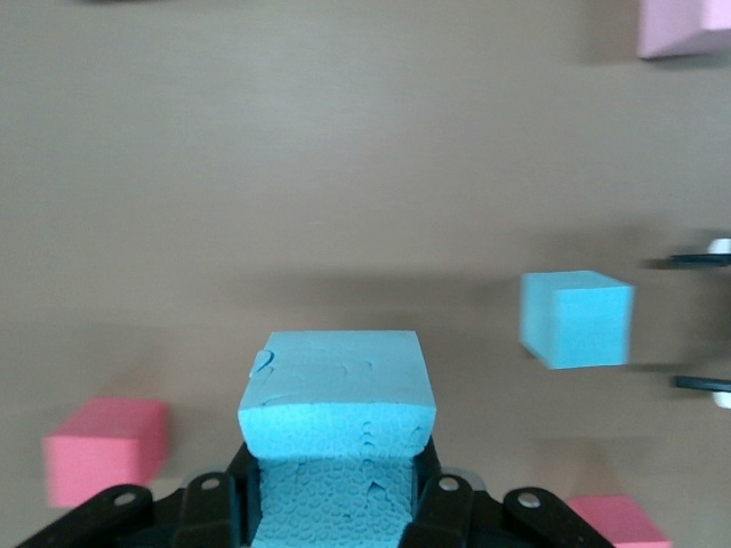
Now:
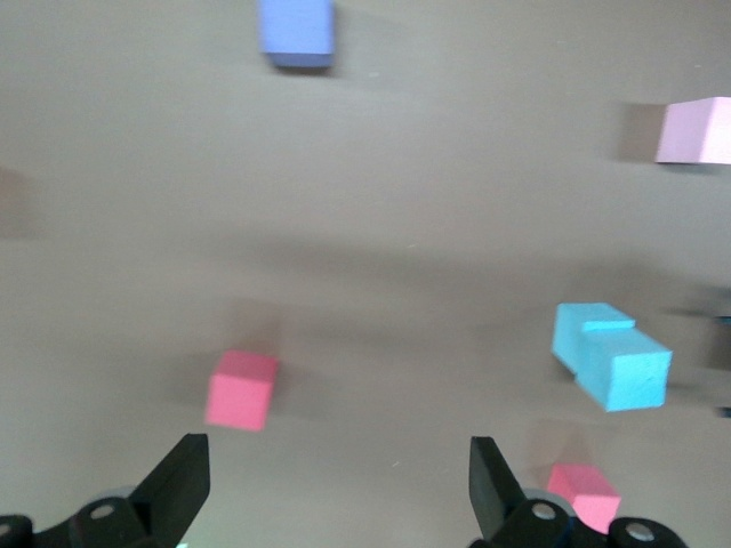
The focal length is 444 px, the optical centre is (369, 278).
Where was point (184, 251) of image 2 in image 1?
[4, 272]
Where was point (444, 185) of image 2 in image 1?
[344, 132]
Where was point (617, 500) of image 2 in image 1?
[665, 546]
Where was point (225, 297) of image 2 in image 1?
[74, 327]
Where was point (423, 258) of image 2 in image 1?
[333, 238]
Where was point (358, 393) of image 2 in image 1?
hidden
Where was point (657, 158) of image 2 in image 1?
[640, 50]
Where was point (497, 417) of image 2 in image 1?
[479, 444]
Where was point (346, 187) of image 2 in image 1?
[208, 154]
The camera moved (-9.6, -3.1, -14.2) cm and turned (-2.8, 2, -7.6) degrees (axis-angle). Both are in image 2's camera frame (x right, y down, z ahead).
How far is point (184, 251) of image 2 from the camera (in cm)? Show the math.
Match in image 1: (4, 272)
Lens distortion: small
Without the rotation = (4, 272) rotated by (2.8, -2, 7.6) degrees = (-19, 199)
Disparity in x = -19 - 184 = -203 px
Pixels from centre = -19 - 369 = -388 px
Depth = (focal length * move right - pixels from centre * move ahead) / disparity = (444 * (-9.6) - (-388) * (-14.2)) / (-203) = (-4262.4 - 5509.6) / (-203) = -9772 / (-203) = 48.1 cm
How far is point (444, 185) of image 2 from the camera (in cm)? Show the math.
Match in image 1: (344, 132)
Lens distortion: small
Without the rotation = (344, 132) rotated by (2.8, -2, 7.6) degrees = (349, 104)
Disparity in x = 349 - 444 = -95 px
Pixels from centre = 349 - 369 = -20 px
Depth = (focal length * move right - pixels from centre * move ahead) / disparity = (444 * (-9.6) - (-20) * (-14.2)) / (-95) = (-4262.4 - 284) / (-95) = -4546.4 / (-95) = 47.9 cm
